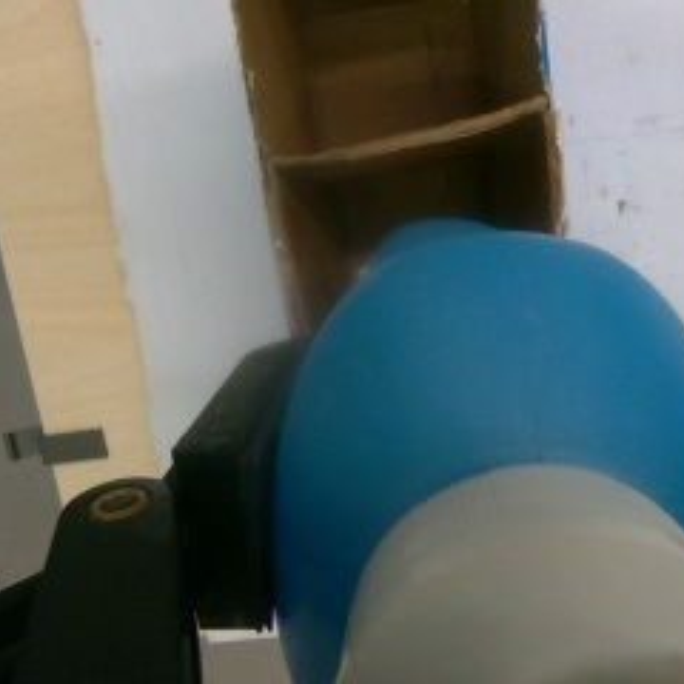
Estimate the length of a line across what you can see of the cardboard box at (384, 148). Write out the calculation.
Physical span ≈ 9.9 cm
Endpoints: (263, 166), (551, 125)
Span in pixels = √((551 − 263)² + (166 − 125)²) = 291 px
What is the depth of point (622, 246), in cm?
37.9
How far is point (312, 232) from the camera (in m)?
0.275
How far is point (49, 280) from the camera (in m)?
0.403
